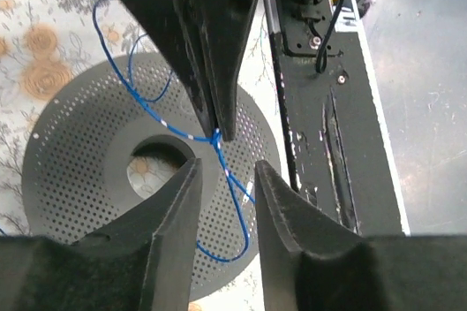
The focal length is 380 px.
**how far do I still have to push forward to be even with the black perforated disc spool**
9.9 cm

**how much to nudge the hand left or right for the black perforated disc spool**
10.6 cm to the left

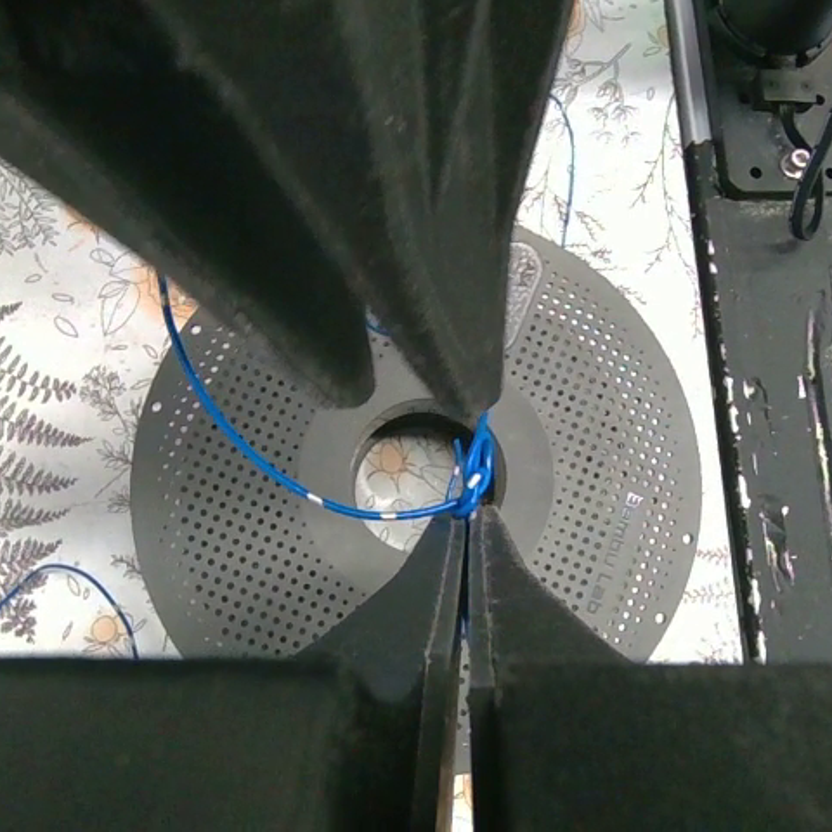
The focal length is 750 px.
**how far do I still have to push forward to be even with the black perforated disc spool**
4.3 cm

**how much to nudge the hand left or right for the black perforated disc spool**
7.2 cm to the left

